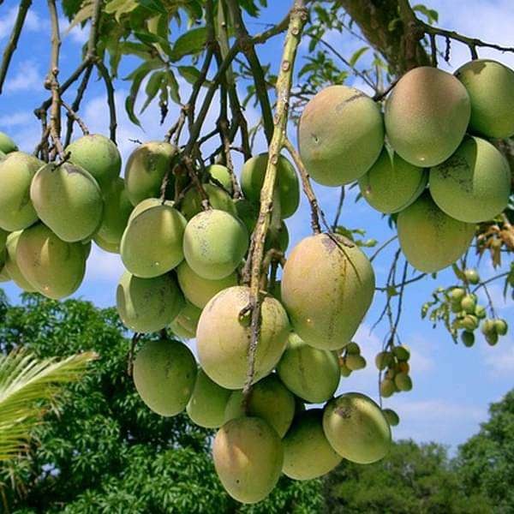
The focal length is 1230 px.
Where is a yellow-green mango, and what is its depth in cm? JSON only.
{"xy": [327, 289], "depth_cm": 120.6}
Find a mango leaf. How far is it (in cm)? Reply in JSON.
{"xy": [189, 43], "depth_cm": 197.1}
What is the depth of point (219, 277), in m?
1.297
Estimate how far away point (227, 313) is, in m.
1.182
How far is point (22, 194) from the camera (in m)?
1.438
